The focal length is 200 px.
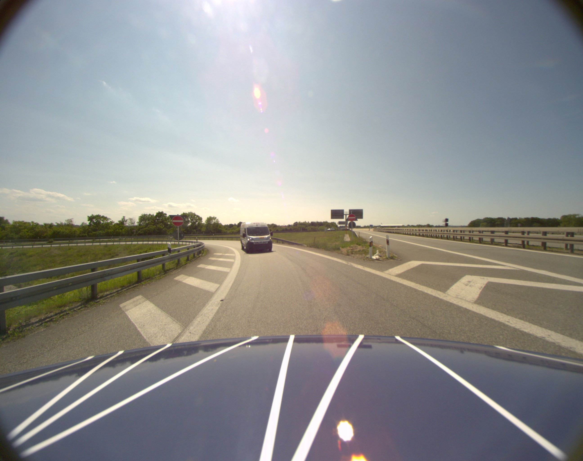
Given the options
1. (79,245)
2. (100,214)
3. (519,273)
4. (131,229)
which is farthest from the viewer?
(100,214)

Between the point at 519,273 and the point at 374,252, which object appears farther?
the point at 374,252

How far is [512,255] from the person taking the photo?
31.9 feet

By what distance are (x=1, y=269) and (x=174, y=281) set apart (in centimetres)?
5804

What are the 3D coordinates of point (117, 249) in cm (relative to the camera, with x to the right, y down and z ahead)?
(-3800, 355, 4435)

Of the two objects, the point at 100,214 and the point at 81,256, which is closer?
the point at 81,256

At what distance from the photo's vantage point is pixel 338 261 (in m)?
10.2

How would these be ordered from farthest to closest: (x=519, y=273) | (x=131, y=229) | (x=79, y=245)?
(x=131, y=229) > (x=79, y=245) > (x=519, y=273)

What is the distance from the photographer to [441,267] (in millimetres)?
7647

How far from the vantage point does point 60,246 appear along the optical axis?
48184 mm

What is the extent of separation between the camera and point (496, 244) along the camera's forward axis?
15.5 metres

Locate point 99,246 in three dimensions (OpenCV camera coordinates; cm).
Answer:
(-4515, 326, 4784)

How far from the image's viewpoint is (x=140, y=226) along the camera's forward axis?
76.0 meters

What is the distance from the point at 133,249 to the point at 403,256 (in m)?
47.8

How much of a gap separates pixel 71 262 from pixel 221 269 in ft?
169

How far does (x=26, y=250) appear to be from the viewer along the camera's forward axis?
151 ft

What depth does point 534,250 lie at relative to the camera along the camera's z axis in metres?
12.1

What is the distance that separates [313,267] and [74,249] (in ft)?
208

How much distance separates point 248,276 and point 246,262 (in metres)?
3.72

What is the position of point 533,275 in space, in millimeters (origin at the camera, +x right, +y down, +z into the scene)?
(7042, 1236, 5981)

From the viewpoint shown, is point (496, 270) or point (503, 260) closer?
point (496, 270)

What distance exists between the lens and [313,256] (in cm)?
1230

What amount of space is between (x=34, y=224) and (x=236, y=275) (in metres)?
111
